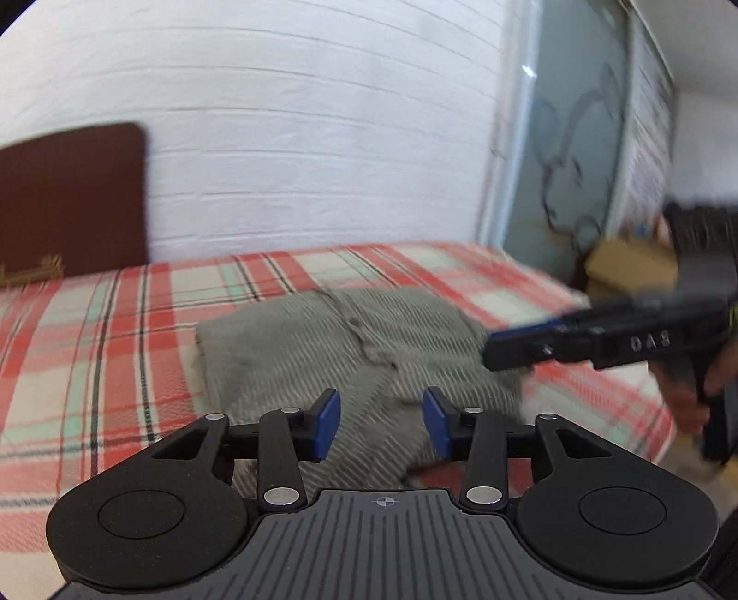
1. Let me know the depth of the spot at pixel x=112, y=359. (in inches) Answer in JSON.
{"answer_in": 10.7}
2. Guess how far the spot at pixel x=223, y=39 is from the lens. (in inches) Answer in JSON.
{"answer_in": 15.4}
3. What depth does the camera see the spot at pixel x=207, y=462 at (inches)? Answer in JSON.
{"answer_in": 2.7}
